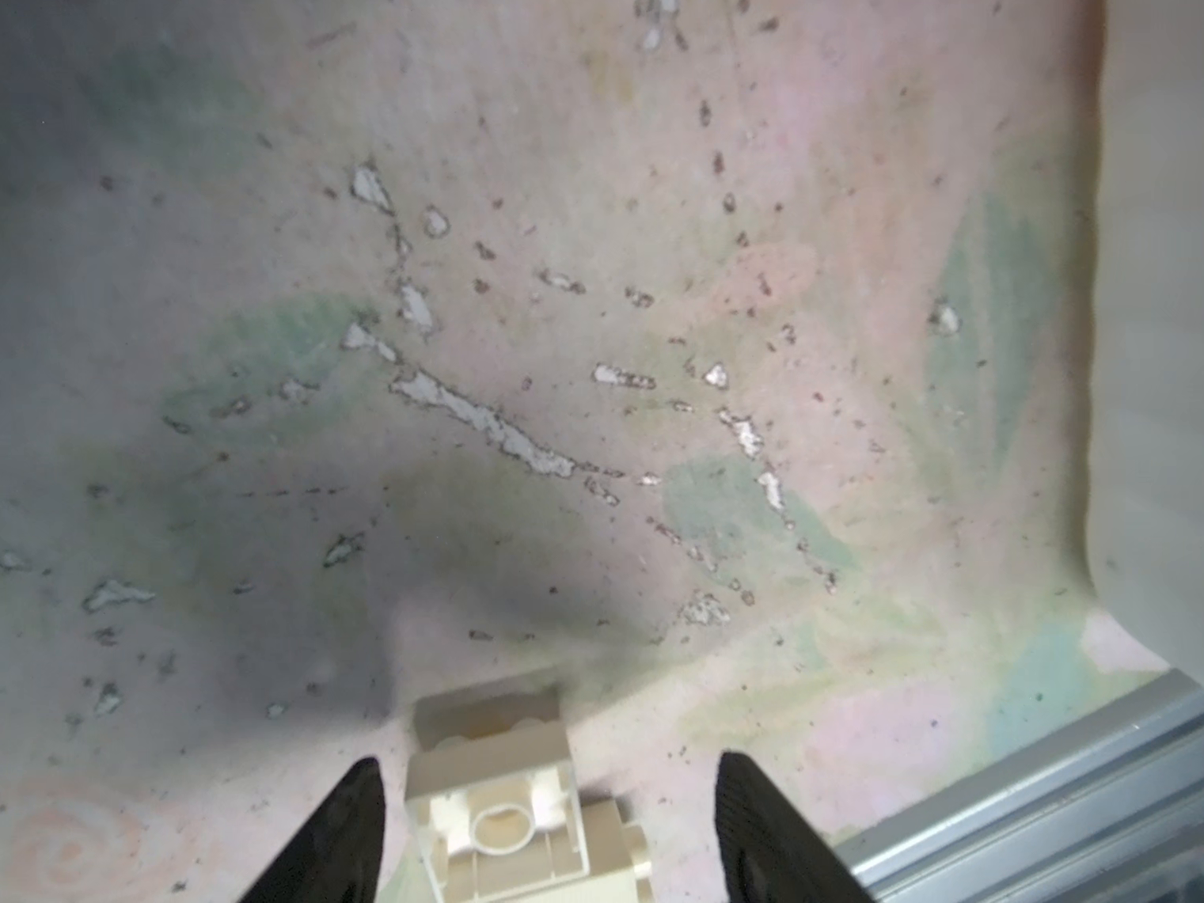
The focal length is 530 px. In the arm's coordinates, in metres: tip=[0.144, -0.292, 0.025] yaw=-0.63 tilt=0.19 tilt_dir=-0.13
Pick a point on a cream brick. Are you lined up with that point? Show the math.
Cream brick: pixel (499, 809)
Where the gripper would land: (533, 699)
Gap right in the image ≈ -0.009 m
Gap up in the image ≈ -0.015 m
Image right, in the arm's axes = (cos(yaw), sin(yaw)) = (cos(-0.63), sin(-0.63)) = (0.808, -0.589)
Image up, in the arm's axes = (-sin(yaw), cos(yaw)) = (0.589, 0.808)
Move = gap right × image right + gap up × image up = -0.009 × (0.808, -0.589) + (-0.015) × (0.589, 0.808) = (-0.016, -0.007) m
Goal = tip + move = (0.144, -0.292) + (-0.016, -0.007) = (0.128, -0.299) m
Distance to move = √((-0.016)² + (-0.007)²) = 0.017 m
Lined up (within 0.02 m)? 0.017 < 0.02, so yes
